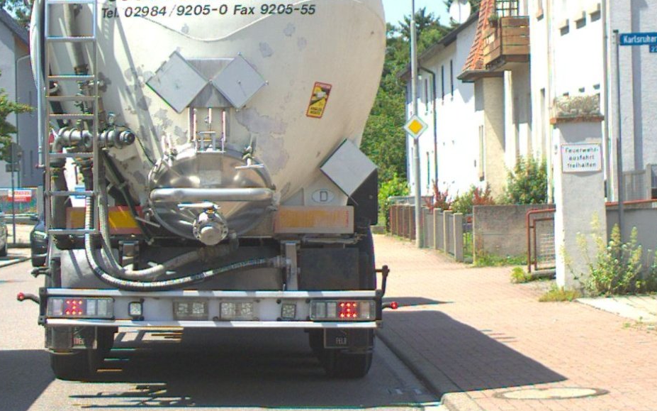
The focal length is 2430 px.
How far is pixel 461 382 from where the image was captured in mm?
17959

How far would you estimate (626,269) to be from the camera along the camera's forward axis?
2948 centimetres

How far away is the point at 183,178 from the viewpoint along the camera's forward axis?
16.2 metres

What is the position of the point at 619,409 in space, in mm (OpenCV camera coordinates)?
(1851, 1286, 15537)

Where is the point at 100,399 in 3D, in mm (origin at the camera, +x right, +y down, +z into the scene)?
(-1600, 1357, 17051)

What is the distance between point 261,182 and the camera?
16.2 m

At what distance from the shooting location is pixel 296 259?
53.9ft

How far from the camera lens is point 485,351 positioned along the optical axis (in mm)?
21197

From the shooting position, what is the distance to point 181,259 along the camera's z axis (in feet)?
55.3

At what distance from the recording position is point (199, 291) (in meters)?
16.1

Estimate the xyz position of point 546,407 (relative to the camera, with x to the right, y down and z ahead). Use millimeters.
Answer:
(1406, 1296, 15794)

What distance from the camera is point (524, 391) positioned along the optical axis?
1685cm

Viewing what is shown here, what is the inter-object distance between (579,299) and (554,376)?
37.0 ft

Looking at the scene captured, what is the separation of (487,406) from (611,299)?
12.8 meters

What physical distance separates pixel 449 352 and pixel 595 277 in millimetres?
8697
